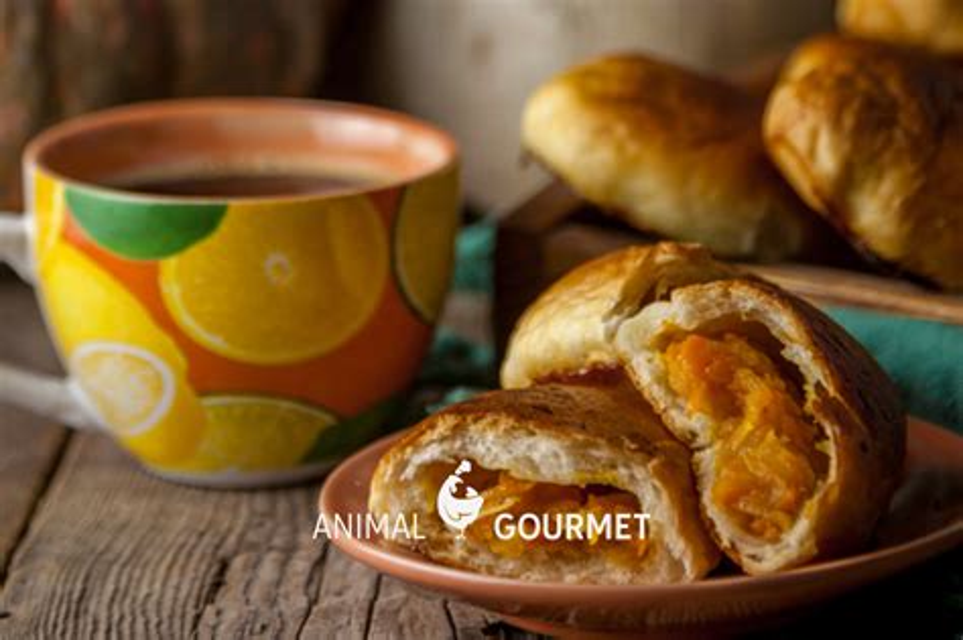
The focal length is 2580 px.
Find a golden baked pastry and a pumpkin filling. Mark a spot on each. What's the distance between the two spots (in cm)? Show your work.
Golden baked pastry: pixel (750, 407), depth ≈ 52.4 cm
Pumpkin filling: pixel (551, 517), depth ≈ 52.5 cm
Gap in the image plane ≈ 4.6 cm
Depth gap = 52.5 - 52.4 = 0.1 cm
Straight-line distance = sqrt(gap in the image plane^2 + depth gap^2) = sqrt(4.6^2 + 0.1^2) = 4.6 cm
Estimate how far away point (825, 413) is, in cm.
51.5
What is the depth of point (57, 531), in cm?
63.5
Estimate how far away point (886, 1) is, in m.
0.720
